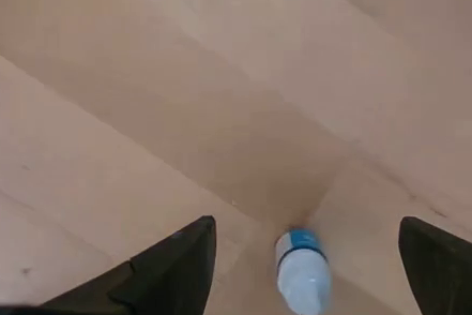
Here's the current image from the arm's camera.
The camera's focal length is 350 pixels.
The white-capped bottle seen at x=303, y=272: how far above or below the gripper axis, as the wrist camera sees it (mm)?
11mm down
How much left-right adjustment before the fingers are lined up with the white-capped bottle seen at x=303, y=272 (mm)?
5mm to the left
